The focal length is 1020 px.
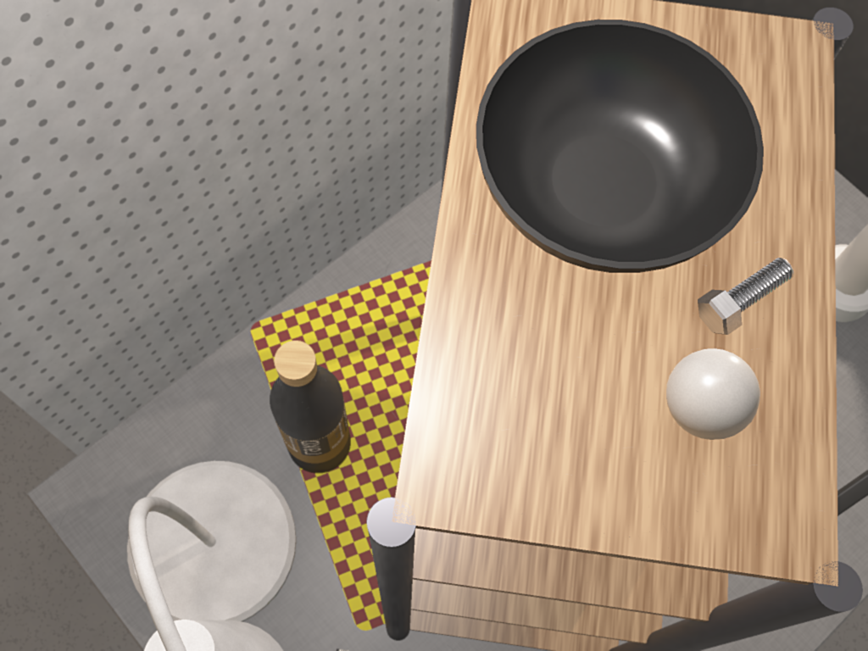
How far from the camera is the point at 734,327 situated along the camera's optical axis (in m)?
0.470

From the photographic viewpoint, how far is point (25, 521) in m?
1.799

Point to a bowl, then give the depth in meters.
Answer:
(619, 146), 0.512 meters

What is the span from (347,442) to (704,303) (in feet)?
1.711

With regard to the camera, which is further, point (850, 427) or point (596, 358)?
point (850, 427)

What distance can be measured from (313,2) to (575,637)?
2.776 ft

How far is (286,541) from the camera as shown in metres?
0.913

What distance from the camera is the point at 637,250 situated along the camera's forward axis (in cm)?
48.5

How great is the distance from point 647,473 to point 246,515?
54.6cm

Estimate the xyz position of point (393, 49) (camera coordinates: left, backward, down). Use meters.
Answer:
(0.061, -1.538, -0.415)

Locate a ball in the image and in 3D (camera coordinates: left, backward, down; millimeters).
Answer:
[713,394], at (-117, -429, 29)

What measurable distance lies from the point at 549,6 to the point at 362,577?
0.560m

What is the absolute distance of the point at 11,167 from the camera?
1141 mm

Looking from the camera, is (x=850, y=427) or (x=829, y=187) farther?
(x=850, y=427)

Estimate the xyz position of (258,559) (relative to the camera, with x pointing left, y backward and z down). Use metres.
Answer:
(0.155, -0.907, 0.207)

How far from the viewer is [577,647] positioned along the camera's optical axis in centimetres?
89.6

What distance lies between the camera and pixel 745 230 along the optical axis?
19.71 inches

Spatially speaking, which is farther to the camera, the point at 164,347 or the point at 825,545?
the point at 164,347

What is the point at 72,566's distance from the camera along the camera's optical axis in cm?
177.3
